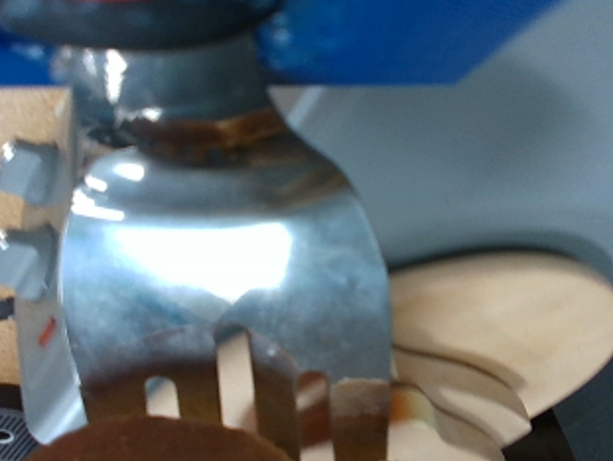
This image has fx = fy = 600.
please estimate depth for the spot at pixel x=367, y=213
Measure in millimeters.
Around 194 mm.
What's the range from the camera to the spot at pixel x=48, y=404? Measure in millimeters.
That's 263 mm.
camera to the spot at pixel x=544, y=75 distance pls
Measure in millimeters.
The depth is 167 mm.
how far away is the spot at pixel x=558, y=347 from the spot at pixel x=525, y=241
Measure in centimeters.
Close to 4.8 cm.
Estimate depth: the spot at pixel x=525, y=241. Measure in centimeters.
Maybe 21.2 cm.
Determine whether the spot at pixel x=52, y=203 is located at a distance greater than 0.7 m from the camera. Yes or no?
No
